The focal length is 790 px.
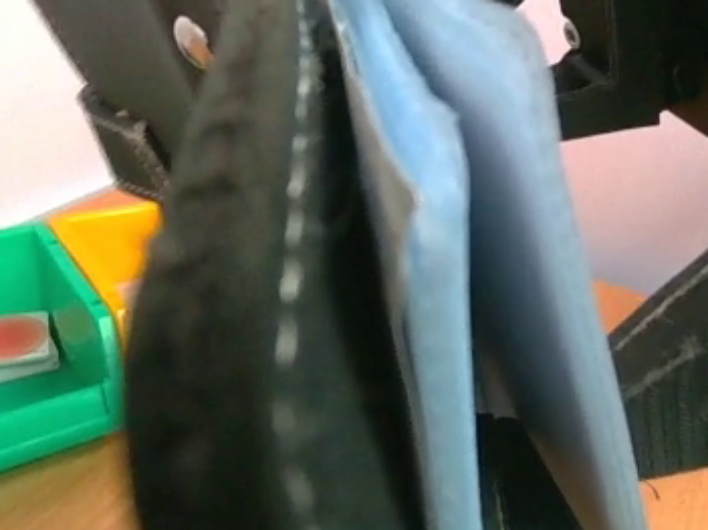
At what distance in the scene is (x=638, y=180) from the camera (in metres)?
0.705

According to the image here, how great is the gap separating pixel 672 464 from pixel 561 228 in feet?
0.106

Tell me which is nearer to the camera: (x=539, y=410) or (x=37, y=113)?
(x=539, y=410)

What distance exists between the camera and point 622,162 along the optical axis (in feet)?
2.317

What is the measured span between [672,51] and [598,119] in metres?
0.022

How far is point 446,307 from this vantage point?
2.52 inches

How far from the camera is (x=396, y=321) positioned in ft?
0.214

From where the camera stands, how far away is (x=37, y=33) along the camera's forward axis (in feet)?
2.384

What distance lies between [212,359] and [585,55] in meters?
0.134

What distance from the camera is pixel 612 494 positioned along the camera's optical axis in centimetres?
8.2

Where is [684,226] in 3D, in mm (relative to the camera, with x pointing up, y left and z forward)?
(34, -305, 701)

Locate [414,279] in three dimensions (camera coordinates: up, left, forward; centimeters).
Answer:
(-0.1, -0.5, 6.3)

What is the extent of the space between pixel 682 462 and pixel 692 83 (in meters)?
0.102

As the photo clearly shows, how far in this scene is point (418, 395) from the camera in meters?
0.065

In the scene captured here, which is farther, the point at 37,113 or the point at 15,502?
the point at 37,113

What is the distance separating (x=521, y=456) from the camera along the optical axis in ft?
0.271

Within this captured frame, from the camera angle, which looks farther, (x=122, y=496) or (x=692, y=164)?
(x=692, y=164)
